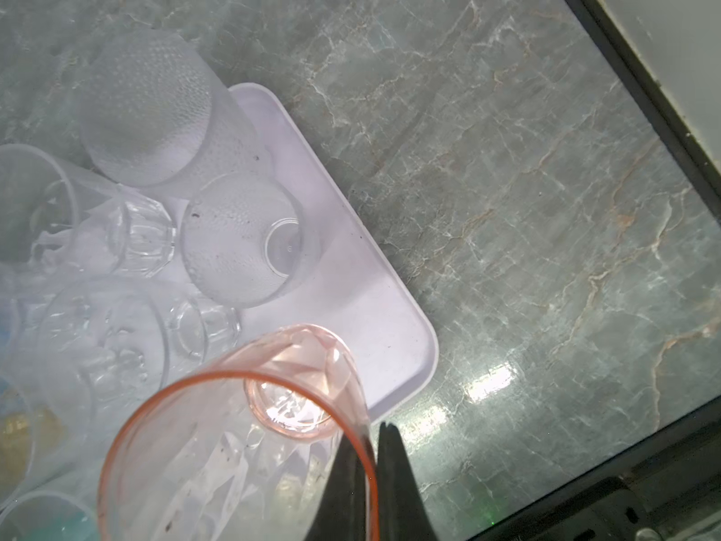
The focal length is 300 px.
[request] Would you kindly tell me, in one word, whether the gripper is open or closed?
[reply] Closed
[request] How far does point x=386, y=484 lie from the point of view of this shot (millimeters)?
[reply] 69
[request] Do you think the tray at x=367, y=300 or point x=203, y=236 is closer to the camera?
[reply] point x=203, y=236
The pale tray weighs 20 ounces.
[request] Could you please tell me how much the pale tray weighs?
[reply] 20 ounces
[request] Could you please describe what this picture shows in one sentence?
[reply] A gripper's dark fingers are near an orange-tinted clear cup, above a pale lavender tray of clear and textured cups on a grey marble-patterned surface.
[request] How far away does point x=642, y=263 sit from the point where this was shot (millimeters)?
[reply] 215
